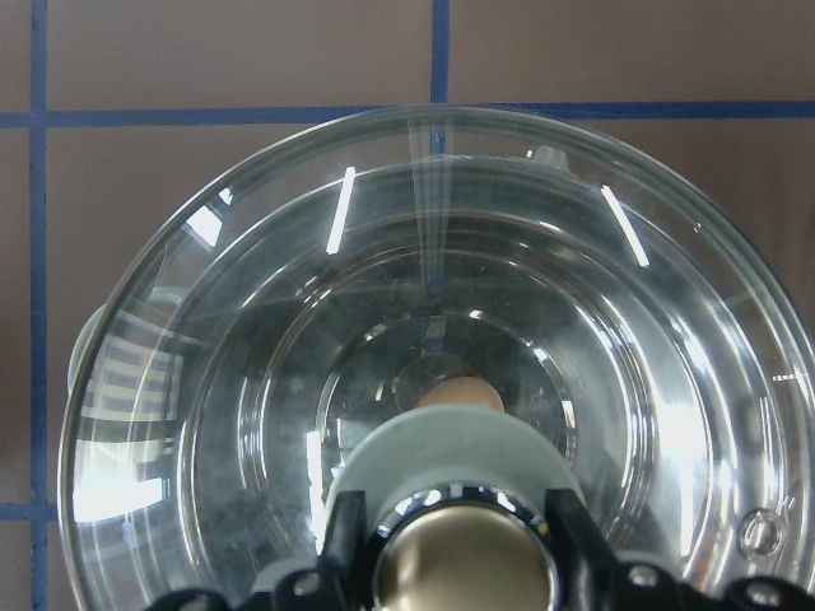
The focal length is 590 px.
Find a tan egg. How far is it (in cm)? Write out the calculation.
Location: (471, 391)
Edges: (428, 390), (498, 395)
Size in the image = √((498 - 428)² + (395 - 390)²) = 70 px
True size ≈ 3.5 cm
Depth = focal length × true size / size in the image = 590 × 3.5 / 70 = 29.5 cm
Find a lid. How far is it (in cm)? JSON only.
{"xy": [397, 251], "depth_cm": 25.9}
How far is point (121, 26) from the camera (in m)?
0.35
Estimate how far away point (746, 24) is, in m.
0.34
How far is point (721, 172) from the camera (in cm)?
34.2
